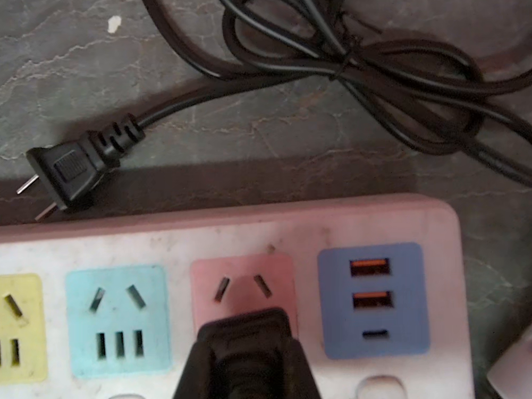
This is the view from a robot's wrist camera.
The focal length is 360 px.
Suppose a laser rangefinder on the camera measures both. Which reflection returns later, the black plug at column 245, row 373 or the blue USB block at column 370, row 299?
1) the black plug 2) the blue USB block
2)

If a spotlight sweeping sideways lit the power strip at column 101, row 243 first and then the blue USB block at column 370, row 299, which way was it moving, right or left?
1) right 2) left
1)

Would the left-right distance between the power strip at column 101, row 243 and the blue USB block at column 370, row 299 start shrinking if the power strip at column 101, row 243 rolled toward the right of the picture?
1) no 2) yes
2)

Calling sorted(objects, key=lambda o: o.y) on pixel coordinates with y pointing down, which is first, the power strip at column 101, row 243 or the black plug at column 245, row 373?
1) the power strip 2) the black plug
1)

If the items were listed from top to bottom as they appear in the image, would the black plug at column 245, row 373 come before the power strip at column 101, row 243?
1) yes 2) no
2)

